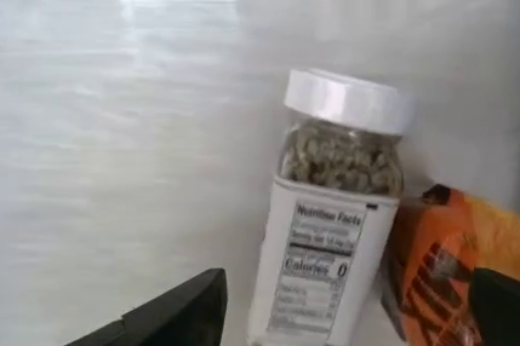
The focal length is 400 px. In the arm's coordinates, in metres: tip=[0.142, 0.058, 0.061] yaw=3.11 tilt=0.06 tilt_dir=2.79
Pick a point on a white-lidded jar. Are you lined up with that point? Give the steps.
White-lidded jar: at (327, 265)
Going straight down, the gripper lands at: (340, 247)
Error right in the image ≈ -0.004 m
Error up in the image ≈ -0.006 m
Image right, in the arm's axes = (cos(yaw), sin(yaw)) = (cos(3.11), sin(3.11)) = (-1.000, 0.032)
Image up, in the arm's axes = (-sin(yaw), cos(yaw)) = (-0.032, -1.000)
Move = error right · image right + error up · image up = -0.004 · (-1.000, 0.032) + (-0.006) · (-0.032, -1.000) = (0.004, 0.006) m
New position = tip + move = (0.142, 0.058) + (0.004, 0.006) = (0.146, 0.064) m
Distance to move = √(0.004² + 0.006²) = 0.007 m
Lined up (within 0.02 m)? 0.007 < 0.02, so yes
